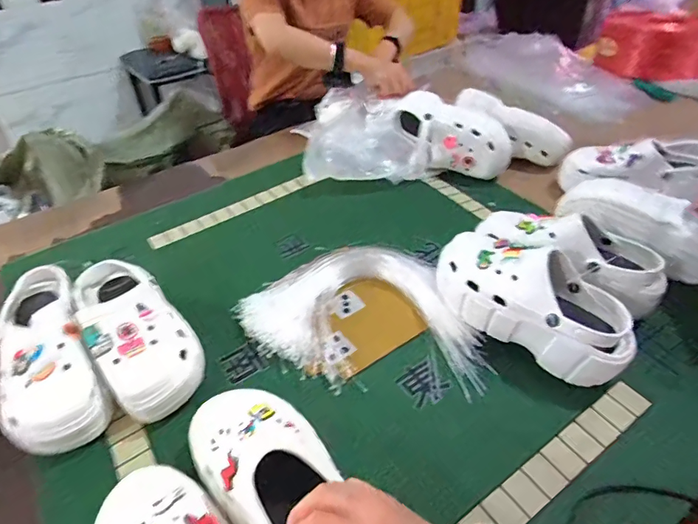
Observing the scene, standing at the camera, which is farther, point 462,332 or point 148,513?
point 462,332

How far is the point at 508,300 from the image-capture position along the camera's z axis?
1.802 feet

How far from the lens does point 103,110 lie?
249.0 centimetres

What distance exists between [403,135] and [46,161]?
0.923 m

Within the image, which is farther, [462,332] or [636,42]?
[636,42]

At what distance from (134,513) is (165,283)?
0.413m

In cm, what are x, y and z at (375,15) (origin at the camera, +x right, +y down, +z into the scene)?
(7.3, -66.9, 120.5)

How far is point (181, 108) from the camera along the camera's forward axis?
4.001ft

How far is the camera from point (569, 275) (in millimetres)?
560

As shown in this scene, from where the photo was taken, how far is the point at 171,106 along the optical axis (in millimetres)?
1203

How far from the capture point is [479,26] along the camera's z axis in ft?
8.137

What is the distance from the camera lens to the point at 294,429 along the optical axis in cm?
43.1

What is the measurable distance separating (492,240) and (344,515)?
1.411 feet

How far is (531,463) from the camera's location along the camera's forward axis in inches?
19.14

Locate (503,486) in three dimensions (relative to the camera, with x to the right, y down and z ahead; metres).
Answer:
(0.164, 0.238, 0.472)

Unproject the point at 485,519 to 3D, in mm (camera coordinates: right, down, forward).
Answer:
(138, 260, 450)

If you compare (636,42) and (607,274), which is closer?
(607,274)

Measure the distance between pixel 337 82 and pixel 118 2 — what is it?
1.788 metres

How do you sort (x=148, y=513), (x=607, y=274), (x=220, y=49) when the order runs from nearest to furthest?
1. (x=148, y=513)
2. (x=607, y=274)
3. (x=220, y=49)

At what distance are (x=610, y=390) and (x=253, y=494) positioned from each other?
428 millimetres

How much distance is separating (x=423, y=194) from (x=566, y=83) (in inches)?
25.88

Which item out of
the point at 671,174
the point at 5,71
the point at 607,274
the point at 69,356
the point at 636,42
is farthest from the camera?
the point at 5,71

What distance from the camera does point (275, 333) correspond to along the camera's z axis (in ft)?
1.999
